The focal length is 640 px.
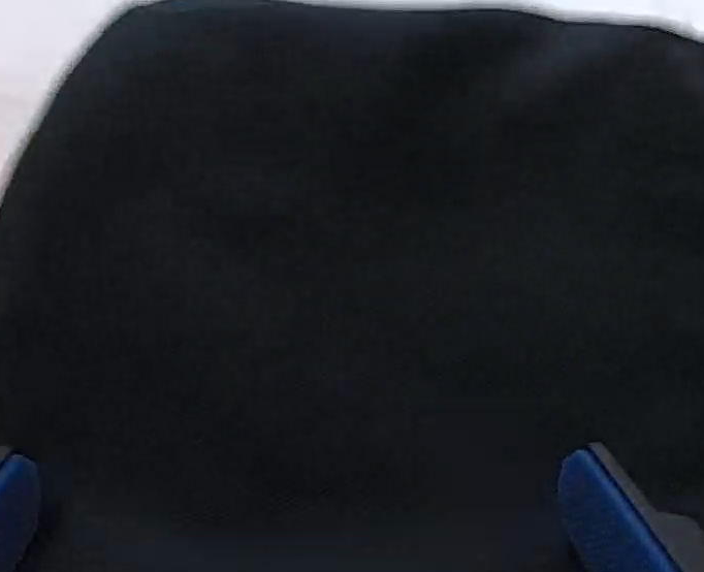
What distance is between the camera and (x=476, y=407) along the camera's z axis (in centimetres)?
13.1

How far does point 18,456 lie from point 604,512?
0.102 meters

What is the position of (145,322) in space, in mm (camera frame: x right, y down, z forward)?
(-41, 7, 121)

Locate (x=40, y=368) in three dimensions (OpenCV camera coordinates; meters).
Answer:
(-0.060, 0.016, 0.113)

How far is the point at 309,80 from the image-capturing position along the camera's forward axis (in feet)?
0.536

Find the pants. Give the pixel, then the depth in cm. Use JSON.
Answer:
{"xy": [408, 348], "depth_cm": 13.5}

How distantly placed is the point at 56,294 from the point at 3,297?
12 millimetres

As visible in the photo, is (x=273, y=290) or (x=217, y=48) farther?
(x=217, y=48)

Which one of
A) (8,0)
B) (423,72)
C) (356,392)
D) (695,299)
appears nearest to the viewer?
(356,392)

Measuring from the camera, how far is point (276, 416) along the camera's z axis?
0.120m

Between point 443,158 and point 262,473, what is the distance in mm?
93

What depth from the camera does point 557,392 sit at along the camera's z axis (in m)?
0.136

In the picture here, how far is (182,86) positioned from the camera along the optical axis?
0.507ft

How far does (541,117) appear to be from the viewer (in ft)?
0.578

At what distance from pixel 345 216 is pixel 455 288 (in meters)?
0.031

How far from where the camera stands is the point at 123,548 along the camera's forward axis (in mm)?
101

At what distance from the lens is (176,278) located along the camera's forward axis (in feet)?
0.417

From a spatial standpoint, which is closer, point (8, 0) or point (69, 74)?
point (69, 74)
